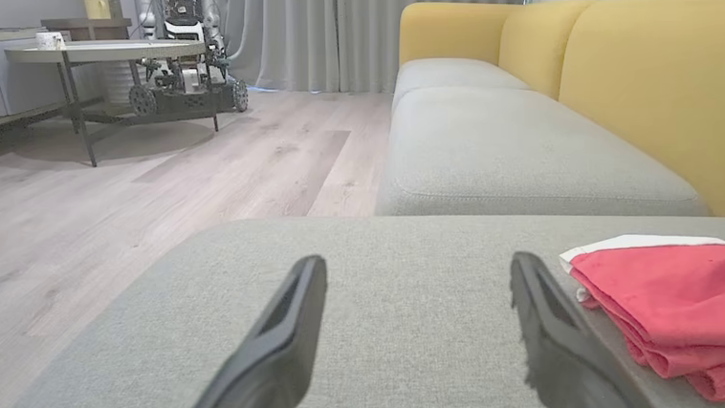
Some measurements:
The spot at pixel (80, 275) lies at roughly 123.9cm from the camera.
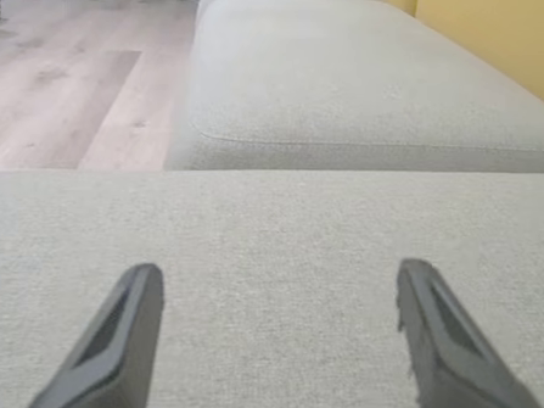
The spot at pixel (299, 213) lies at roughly 44.8cm from the camera.
